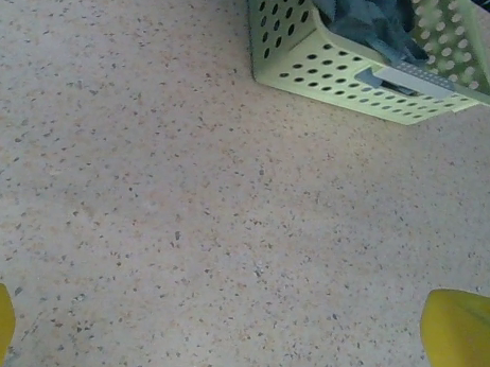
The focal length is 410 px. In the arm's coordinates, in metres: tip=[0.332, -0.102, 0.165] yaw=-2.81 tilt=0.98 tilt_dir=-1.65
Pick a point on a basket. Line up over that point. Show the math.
Basket: pixel (302, 59)
Going straight down, the gripper lands at: (68, 317)
Offset right in the picture ≈ 0.127 m
Offset up in the picture ≈ 0.172 m
Picture right, in the arm's axes = (cos(yaw), sin(yaw)) = (cos(-2.81), sin(-2.81)) = (-0.946, -0.326)
Picture up, in the arm's axes = (-sin(yaw), cos(yaw)) = (0.326, -0.946)
Move = offset right × picture right + offset up × picture up = 0.127 × (-0.946, -0.326) + 0.172 × (0.326, -0.946) = (-0.064, -0.204) m
Target = tip + move = (0.332, -0.102) + (-0.064, -0.204) = (0.268, -0.306) m
Distance to move = √((-0.064)² + (-0.204)²) = 0.214 m
Lined up already (within 0.02 m)? 0.214 ≥ 0.02, so no
